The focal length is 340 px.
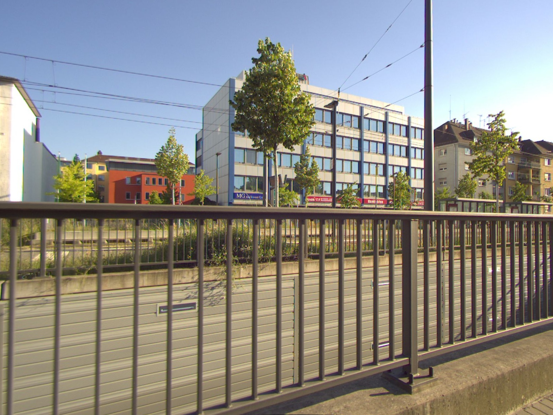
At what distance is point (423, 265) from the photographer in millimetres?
9449

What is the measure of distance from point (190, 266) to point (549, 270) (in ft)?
18.0

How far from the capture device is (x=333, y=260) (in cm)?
803

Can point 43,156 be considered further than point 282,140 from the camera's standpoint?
Yes

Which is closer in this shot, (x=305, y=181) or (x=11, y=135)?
(x=305, y=181)

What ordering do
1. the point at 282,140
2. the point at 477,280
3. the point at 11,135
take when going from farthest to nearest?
1. the point at 11,135
2. the point at 477,280
3. the point at 282,140

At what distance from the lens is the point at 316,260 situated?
25.7 feet

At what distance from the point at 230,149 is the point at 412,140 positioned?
3226 centimetres

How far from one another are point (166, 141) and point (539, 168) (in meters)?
81.1

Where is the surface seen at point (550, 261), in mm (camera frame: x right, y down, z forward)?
(2427, 463, 2868)

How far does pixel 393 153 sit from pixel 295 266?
170ft

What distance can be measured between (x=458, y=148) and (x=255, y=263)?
66.1 meters

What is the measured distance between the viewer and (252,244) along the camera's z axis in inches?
304

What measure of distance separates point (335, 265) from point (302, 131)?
3289 millimetres

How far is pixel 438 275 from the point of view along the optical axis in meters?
9.66

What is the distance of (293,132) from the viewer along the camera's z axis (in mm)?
8534

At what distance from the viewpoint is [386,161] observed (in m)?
53.9

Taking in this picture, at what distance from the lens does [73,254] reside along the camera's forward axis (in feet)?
26.7

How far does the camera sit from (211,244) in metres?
7.22

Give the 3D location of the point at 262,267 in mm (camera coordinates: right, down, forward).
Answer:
(-286, 1216, 7220)

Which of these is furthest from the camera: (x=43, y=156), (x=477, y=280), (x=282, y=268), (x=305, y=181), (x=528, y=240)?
(x=43, y=156)

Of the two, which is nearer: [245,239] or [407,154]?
[245,239]

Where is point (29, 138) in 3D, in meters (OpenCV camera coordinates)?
(-29.23, -7.88, 42.50)
